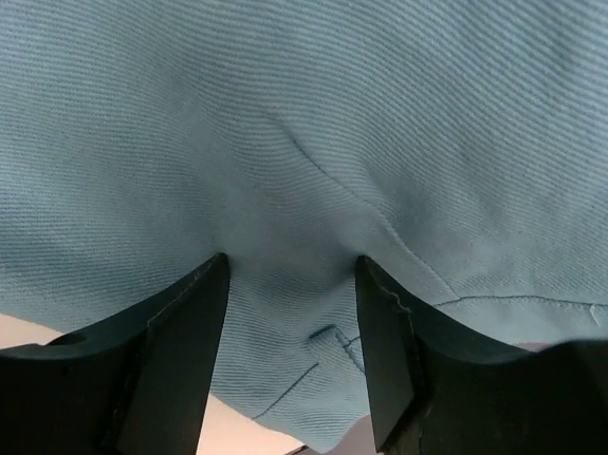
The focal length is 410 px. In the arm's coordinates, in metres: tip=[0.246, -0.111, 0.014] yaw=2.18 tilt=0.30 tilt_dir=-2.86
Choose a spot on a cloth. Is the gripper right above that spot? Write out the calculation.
Cloth: pixel (434, 118)
Going straight down, the gripper lands at: (287, 265)
Offset right in the image ~ 0.043 m
Offset up in the image ~ 0.058 m
Image right, in the arm's axes = (cos(yaw), sin(yaw)) = (cos(2.18), sin(2.18)) = (-0.572, 0.820)
Image up, in the arm's axes = (-sin(yaw), cos(yaw)) = (-0.820, -0.572)
Move = offset right * image right + offset up * image up = 0.043 * (-0.572, 0.820) + 0.058 * (-0.820, -0.572) = (-0.072, 0.002) m
Goal = tip + move = (0.246, -0.111) + (-0.072, 0.002) = (0.174, -0.109) m
Distance to move = sqrt((-0.072)**2 + 0.002**2) = 0.072 m
Lined up (within 0.02 m)? 0.072 >= 0.02, so no
